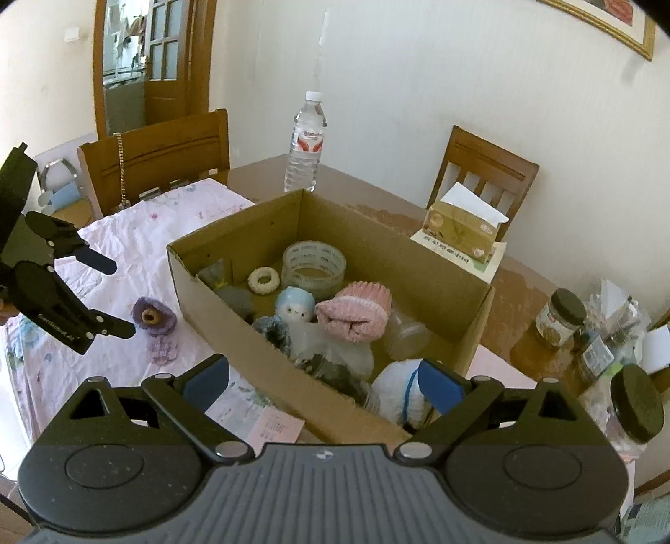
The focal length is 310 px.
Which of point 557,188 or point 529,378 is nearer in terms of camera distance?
point 529,378

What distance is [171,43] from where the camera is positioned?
1.53m

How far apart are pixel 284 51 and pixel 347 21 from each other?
0.42 m

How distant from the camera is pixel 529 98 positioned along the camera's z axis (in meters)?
0.82

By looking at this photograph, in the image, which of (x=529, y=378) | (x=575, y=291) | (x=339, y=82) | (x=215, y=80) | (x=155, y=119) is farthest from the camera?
(x=155, y=119)

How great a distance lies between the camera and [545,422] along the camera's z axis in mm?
56

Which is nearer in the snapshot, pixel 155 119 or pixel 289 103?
pixel 289 103

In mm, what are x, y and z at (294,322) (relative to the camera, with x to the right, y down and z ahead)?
(-33, 38, 329)

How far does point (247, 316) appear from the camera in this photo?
330 mm

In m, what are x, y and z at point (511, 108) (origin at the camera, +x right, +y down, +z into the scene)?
(0.717, -0.686, 0.893)

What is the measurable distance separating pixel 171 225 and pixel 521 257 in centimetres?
129.1

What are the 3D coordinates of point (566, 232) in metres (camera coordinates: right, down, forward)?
(0.976, -0.220, 0.965)

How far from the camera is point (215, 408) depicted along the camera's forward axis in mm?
278

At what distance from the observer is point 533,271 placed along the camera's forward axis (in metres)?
0.57

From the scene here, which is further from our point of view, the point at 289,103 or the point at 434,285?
the point at 289,103

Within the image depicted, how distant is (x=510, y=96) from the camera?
0.87 meters

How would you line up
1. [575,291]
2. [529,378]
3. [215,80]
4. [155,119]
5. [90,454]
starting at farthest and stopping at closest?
[155,119] → [215,80] → [575,291] → [529,378] → [90,454]

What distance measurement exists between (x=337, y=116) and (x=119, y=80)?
8.071ft

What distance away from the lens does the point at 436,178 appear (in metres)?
1.18

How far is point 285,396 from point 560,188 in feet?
4.10

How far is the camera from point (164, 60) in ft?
5.41

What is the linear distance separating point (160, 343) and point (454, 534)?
13.95 inches

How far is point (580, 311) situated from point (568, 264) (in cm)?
90.8
